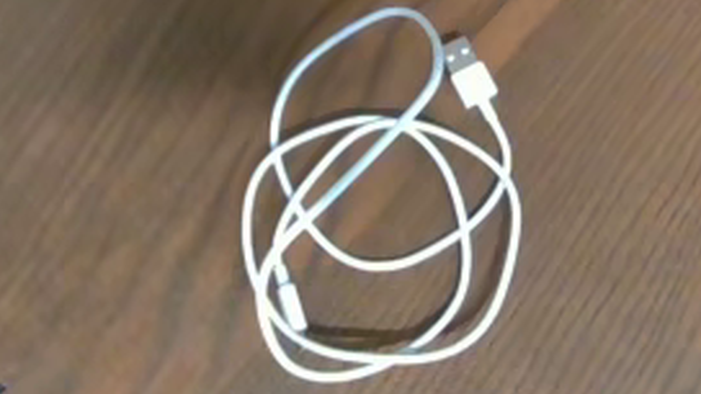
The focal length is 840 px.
the depth at the spot at column 259, row 27?
(A) 0.335 meters
(B) 0.184 meters
(C) 0.610 meters
(D) 0.101 meters
(A)
How far from the spot at column 421, row 341 is the spot at column 70, row 225?
(A) 0.141 meters
(B) 0.064 meters
(A)
Find the depth of the spot at column 346, row 354.
(A) 0.302 meters
(B) 0.141 meters
(C) 0.066 meters
(D) 0.643 meters
(A)
How far does the camera sit from the spot at column 421, row 341?
(A) 0.629 meters
(B) 0.304 meters
(B)
